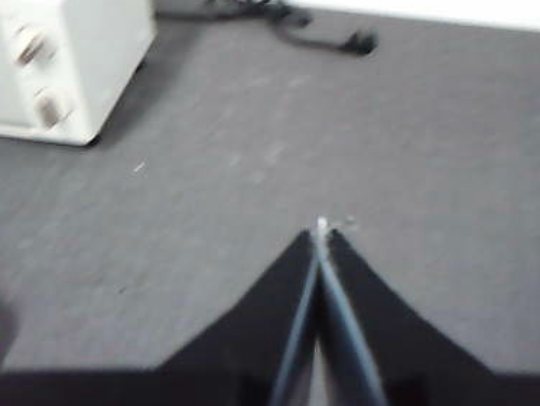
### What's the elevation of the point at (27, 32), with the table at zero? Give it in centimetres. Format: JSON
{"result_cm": 16.1}

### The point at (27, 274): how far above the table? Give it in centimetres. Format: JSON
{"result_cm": 0.0}

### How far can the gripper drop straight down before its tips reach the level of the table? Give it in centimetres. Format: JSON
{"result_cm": 40.5}

